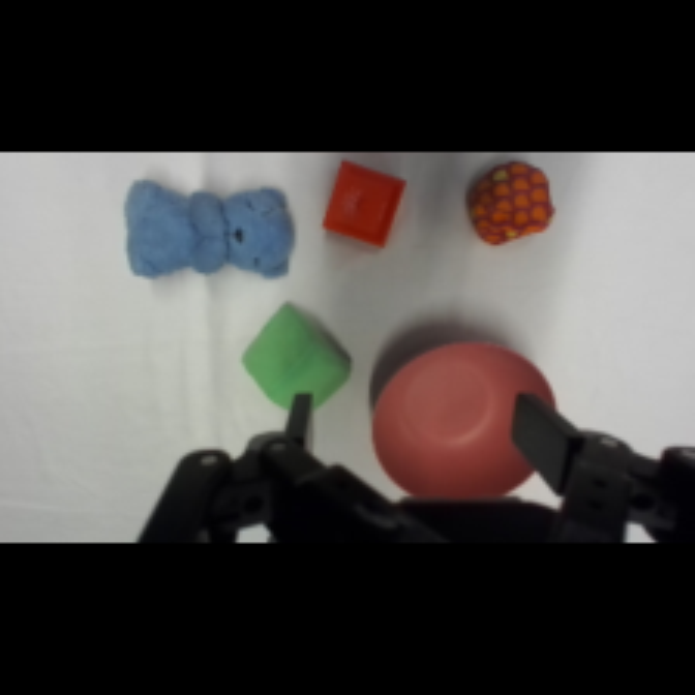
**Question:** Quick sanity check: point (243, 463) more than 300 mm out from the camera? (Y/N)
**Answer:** N

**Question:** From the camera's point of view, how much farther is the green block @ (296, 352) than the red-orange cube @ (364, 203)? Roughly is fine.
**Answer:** 47 mm

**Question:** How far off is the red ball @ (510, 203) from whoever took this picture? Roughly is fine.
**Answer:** 310 mm

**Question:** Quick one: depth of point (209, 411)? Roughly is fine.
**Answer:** 422 mm

